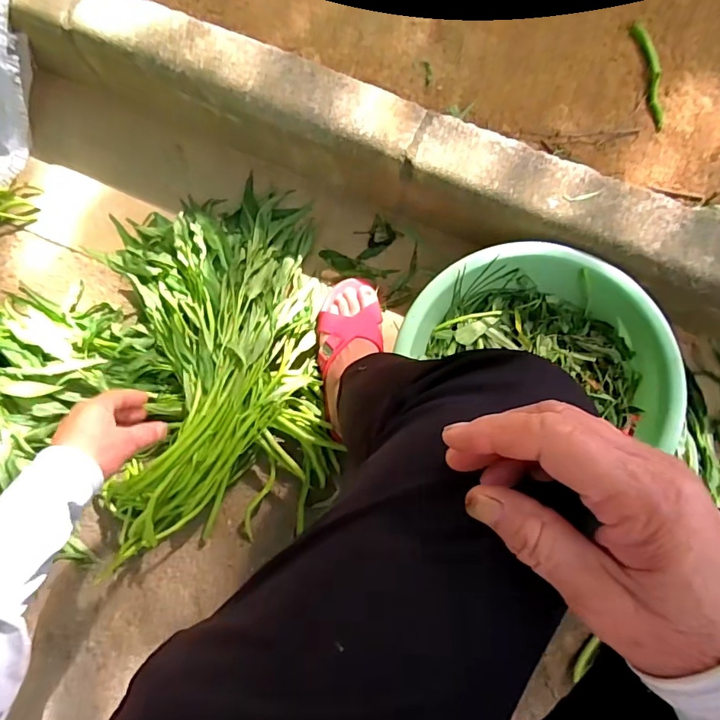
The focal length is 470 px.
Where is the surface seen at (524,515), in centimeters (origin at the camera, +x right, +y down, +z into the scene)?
(6.2, 5.9, 17.9)

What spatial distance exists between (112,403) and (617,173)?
0.69 m

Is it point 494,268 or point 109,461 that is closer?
point 109,461

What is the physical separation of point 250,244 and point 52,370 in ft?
1.09

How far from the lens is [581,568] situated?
166 mm

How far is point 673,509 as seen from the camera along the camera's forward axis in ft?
0.49

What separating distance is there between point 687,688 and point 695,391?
2.075 feet

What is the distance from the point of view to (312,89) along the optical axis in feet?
1.99

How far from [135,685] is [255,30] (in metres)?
0.79

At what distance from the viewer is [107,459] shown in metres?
0.39

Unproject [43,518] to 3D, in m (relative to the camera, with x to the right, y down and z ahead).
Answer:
(-0.225, 0.112, 0.334)

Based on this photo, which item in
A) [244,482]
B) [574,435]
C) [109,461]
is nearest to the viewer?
[574,435]

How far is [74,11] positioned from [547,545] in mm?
839

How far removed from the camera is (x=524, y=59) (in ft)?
2.26

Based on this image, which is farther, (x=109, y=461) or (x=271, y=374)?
(x=271, y=374)

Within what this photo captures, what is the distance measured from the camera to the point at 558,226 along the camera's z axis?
1.929ft

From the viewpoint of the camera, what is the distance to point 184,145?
74.8cm

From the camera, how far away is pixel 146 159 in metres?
0.76

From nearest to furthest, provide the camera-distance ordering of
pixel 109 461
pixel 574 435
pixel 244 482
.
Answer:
pixel 574 435
pixel 109 461
pixel 244 482

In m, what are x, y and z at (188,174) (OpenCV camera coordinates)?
(-0.279, -0.303, 0.767)

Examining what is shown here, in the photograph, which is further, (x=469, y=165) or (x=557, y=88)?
(x=557, y=88)

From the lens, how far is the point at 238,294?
2.166 feet

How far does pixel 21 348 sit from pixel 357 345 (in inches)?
18.81
